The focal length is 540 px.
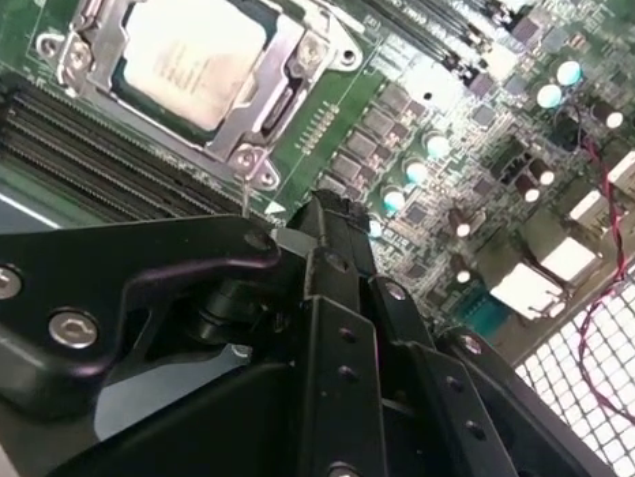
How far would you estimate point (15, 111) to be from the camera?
20.2 cm

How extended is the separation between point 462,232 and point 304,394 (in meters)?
0.152

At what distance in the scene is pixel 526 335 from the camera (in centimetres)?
21.5

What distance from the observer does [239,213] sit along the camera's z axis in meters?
0.224

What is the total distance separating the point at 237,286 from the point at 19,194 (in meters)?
0.162

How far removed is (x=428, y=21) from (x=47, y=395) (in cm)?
17.0

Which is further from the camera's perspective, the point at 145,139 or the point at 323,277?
the point at 145,139

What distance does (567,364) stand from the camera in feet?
0.628

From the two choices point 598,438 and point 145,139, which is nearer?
point 598,438

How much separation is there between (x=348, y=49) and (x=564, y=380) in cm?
13.8

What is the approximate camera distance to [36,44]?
0.194 m

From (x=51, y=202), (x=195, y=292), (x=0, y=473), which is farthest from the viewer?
(x=51, y=202)

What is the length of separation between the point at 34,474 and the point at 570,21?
0.201 meters

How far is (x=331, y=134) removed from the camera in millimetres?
208

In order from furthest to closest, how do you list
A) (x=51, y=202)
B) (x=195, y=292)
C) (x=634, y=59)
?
(x=51, y=202)
(x=634, y=59)
(x=195, y=292)

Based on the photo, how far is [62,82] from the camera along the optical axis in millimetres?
195

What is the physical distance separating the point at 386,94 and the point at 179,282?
126mm

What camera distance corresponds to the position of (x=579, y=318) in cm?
19.8

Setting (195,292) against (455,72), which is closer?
(195,292)

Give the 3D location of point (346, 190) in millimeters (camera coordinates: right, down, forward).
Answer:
(12, -19, 218)

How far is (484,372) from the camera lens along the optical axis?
0.357ft

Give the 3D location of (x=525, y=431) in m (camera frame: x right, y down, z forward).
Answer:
(0.038, 0.036, 0.100)

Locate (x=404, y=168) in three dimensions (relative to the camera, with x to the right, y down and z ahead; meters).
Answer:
(0.033, -0.027, 0.210)
